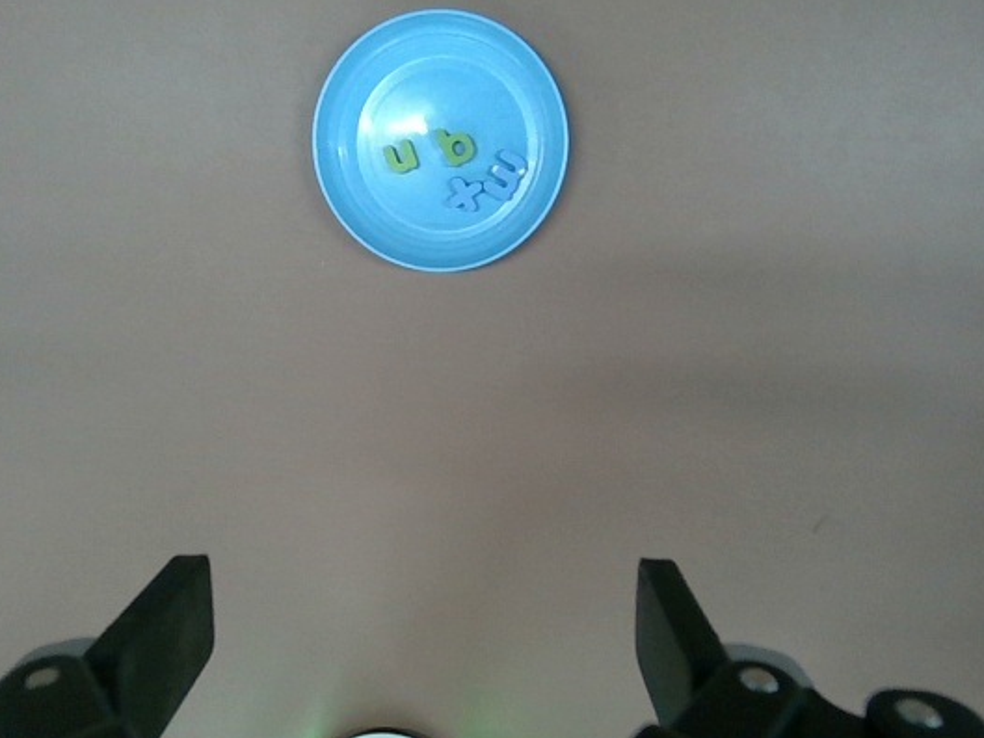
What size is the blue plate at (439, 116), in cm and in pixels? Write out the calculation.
Actual size ≈ 19.8 cm
Opposite edges: (440, 10), (440, 270)
Size in the image = 270 - 10 = 260 px
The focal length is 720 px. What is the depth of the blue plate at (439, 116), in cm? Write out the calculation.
Distance = focal length * actual size / size in the image = 720 * 19.8 / 260 = 54.8 cm
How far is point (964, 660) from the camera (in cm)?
67.0
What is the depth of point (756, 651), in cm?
67.5
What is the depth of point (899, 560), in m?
0.651
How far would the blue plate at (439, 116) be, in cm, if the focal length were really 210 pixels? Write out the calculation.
Distance = focal length * actual size / size in the image = 210 * 19.8 / 260 = 16.0 cm
